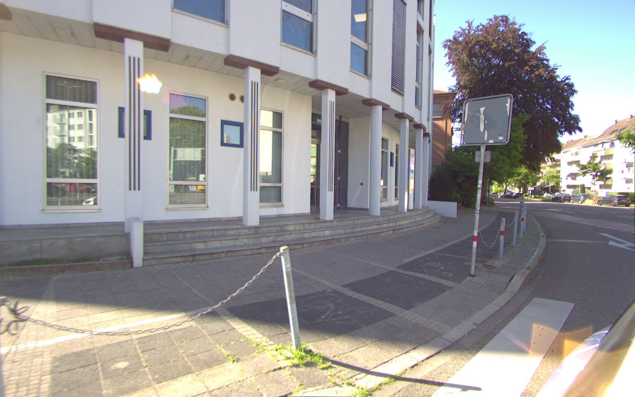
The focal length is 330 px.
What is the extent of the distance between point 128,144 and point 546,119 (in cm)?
3036

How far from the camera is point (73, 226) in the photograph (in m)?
6.72

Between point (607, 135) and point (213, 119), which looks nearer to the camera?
point (213, 119)

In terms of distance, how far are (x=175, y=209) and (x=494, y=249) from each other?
777cm

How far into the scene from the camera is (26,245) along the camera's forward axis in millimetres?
5326

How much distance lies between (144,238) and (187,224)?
1.73 metres

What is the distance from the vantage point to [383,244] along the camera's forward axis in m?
8.25

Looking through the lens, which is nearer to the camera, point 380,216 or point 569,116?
point 380,216

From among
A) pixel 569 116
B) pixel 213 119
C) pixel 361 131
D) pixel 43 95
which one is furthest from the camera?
pixel 569 116

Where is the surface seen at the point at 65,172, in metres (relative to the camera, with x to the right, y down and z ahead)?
(-5.19, -0.44, 6.87)

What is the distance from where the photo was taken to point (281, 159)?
31.5ft

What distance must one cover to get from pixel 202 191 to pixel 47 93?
3.60m

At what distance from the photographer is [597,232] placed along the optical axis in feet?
42.4

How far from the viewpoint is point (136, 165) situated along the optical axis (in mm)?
6140

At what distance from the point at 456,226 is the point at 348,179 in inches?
176

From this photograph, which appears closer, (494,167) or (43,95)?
(43,95)

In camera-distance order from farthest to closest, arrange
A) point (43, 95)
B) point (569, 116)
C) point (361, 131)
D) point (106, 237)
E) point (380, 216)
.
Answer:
1. point (569, 116)
2. point (361, 131)
3. point (380, 216)
4. point (43, 95)
5. point (106, 237)

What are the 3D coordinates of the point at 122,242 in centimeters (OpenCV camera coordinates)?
(-345, 83, 596)

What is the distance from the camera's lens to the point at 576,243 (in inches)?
398

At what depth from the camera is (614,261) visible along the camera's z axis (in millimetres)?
7432

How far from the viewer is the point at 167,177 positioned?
7839 mm

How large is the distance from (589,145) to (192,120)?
297 feet

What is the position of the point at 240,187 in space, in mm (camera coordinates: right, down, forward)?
(-1797, -168, 8175)
